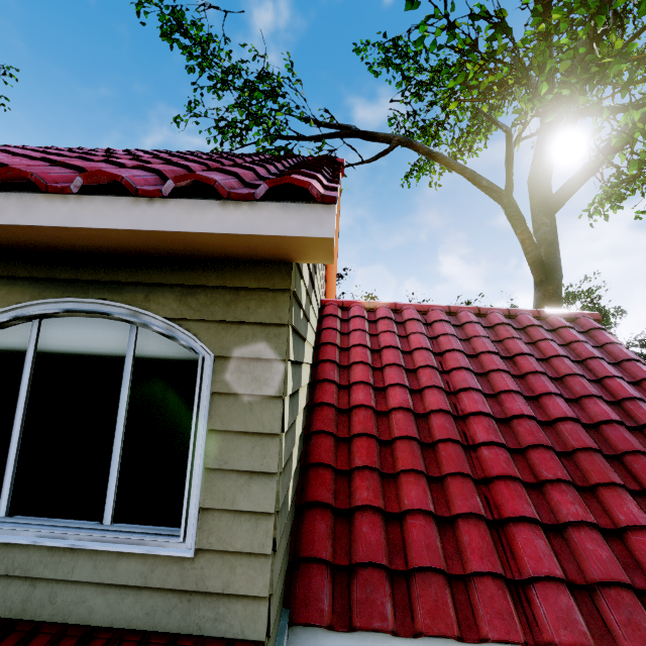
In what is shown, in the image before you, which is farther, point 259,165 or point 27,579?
point 259,165

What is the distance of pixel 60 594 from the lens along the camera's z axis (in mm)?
2098

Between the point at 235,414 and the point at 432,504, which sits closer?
the point at 235,414

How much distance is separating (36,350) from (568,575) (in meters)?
4.74

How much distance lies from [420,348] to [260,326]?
357cm

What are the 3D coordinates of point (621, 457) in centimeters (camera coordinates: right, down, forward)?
(349, 158, 378)

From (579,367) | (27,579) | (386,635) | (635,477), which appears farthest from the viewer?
(579,367)

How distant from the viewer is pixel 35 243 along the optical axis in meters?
2.27

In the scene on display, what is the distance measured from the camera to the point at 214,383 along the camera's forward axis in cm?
224

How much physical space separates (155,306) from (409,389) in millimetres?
3480

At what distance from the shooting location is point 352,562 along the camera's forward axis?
113 inches

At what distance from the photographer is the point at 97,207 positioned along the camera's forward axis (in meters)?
1.93

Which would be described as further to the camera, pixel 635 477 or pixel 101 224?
pixel 635 477

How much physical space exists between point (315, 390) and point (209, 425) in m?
2.41

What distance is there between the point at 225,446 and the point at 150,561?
2.82 ft

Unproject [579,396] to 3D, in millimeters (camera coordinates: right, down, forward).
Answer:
(3560, 1014, 4477)

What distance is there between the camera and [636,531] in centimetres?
309

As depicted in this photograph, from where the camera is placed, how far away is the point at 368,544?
9.61ft

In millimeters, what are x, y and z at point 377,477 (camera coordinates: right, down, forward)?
(581, 1668, 3477)

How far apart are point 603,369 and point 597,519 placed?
256 cm

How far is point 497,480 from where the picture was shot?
3.48 m

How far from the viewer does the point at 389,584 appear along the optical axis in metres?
2.76

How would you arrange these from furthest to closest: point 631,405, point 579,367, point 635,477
point 579,367
point 631,405
point 635,477
